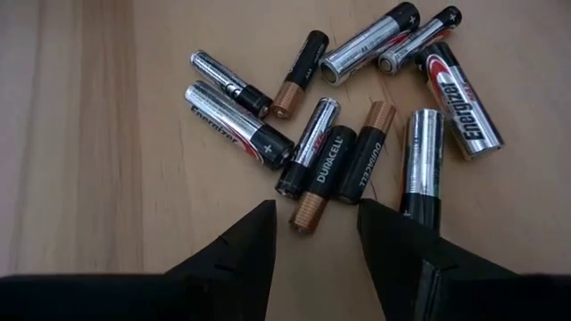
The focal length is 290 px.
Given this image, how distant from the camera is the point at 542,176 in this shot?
110 millimetres

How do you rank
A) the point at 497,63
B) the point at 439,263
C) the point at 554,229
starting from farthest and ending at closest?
the point at 497,63, the point at 554,229, the point at 439,263

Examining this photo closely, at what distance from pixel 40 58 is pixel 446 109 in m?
0.19

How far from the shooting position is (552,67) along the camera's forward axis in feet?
0.41

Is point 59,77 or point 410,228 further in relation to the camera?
point 59,77

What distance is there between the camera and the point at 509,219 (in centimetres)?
10.6

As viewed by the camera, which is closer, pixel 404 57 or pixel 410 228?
pixel 410 228

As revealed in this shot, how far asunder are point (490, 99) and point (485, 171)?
0.03 meters

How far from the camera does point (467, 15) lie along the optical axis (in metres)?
0.14

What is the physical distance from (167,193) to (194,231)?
0.065 feet

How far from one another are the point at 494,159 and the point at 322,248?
0.08 metres

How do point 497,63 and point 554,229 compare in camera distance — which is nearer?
point 554,229

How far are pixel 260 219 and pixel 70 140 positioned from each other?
10.0cm

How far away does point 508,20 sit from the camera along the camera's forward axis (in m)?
0.14

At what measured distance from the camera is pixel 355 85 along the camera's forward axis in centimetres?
12.8

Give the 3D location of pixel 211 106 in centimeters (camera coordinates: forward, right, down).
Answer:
(11.6, -3.0, -2.3)

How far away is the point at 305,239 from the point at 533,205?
0.283 ft

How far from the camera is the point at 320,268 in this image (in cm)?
10.3

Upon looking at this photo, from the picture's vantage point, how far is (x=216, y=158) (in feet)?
0.39

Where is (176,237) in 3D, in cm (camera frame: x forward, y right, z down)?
(11.0, -4.2, 2.9)

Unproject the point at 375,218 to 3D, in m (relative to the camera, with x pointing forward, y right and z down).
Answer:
(0.089, 0.027, 0.017)

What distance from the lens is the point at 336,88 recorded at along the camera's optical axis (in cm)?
12.8

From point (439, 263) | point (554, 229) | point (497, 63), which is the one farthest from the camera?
point (497, 63)
